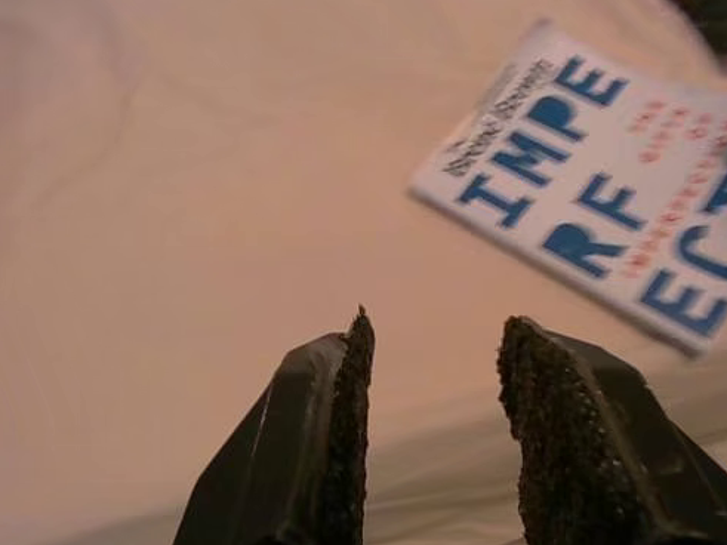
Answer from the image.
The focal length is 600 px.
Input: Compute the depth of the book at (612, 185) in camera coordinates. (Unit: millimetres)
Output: 364 millimetres
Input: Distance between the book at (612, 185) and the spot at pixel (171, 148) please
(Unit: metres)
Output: 0.314 metres
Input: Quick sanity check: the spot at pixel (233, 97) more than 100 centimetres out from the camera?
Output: nope
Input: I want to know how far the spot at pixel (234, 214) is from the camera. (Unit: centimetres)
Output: 41.6 centimetres
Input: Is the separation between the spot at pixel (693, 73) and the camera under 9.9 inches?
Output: nope
